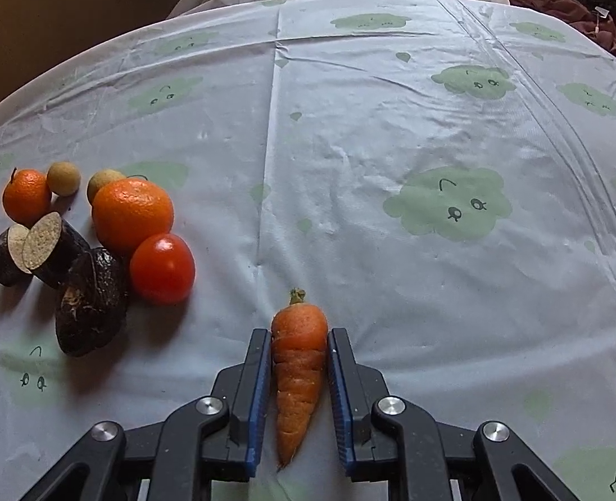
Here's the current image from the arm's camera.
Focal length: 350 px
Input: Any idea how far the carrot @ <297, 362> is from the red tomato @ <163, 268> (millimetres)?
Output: 63
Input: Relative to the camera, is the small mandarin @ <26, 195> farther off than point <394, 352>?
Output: Yes
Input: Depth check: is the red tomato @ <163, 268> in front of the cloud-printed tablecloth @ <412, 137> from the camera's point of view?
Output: Yes
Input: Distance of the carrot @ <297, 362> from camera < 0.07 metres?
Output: No
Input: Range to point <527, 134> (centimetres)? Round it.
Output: 17
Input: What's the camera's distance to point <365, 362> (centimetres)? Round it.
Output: 12
